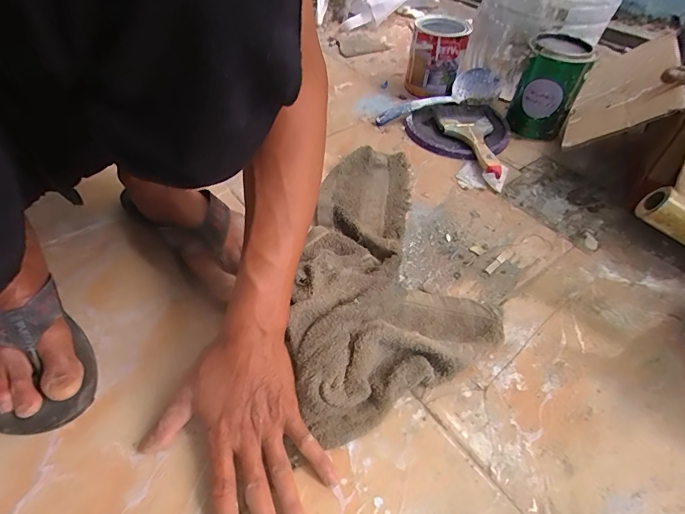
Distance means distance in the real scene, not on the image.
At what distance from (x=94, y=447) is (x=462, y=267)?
0.44m

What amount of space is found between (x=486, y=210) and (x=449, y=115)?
0.22 metres

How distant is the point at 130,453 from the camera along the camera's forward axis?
0.36 metres

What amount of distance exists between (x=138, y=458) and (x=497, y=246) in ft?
1.55

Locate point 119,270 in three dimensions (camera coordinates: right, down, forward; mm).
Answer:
(-271, 17, 493)

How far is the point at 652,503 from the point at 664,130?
465mm

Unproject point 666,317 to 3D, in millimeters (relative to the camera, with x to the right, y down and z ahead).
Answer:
(387, 72, 482)

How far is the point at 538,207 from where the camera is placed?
0.60 metres

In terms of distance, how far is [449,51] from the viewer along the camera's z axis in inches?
28.52

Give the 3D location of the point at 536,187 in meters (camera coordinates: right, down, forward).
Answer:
(0.303, -0.109, 0.630)

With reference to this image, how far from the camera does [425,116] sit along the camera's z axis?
0.72 m

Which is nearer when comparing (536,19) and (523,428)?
(523,428)

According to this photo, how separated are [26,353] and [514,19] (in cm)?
84.5

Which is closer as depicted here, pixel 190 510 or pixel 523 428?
pixel 190 510

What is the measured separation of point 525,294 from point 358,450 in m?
0.28

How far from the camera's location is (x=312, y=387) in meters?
0.36

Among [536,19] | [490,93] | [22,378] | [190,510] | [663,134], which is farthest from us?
[490,93]

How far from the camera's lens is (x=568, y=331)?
46.0 centimetres

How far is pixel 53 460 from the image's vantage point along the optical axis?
1.156 feet

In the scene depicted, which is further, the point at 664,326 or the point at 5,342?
the point at 664,326

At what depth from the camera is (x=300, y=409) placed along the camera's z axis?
0.37m

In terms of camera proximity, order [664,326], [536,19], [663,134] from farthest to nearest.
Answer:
[536,19] > [663,134] > [664,326]

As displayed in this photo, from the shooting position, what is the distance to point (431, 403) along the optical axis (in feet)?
1.32
